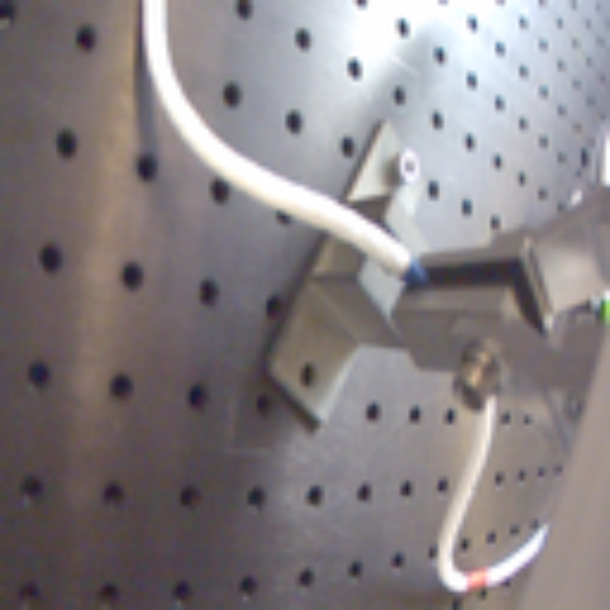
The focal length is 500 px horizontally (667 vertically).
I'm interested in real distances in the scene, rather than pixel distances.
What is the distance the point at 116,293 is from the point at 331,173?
0.276 feet

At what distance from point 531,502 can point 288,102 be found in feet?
0.75

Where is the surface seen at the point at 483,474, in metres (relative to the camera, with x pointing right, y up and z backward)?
(0.090, -0.064, -0.243)

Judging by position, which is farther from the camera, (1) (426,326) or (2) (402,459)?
(2) (402,459)

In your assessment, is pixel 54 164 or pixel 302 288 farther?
pixel 302 288

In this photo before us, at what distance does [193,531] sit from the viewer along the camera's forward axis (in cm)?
15.2

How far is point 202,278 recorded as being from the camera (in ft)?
0.50

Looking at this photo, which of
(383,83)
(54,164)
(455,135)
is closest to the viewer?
(54,164)

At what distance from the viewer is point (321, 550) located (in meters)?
0.18

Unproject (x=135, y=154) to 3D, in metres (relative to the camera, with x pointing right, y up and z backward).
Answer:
(-0.051, 0.034, -0.139)

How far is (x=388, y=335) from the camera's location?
16.9cm

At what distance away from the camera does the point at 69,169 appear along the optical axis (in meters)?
0.13

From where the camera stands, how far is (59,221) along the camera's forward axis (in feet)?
0.42

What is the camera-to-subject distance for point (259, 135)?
0.536 feet

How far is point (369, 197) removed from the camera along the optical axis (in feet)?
0.56

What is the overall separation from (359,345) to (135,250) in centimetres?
8.7

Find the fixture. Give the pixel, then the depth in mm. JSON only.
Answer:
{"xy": [335, 321], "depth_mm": 180}

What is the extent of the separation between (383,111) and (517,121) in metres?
0.10

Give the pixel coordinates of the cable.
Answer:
(259, 183)
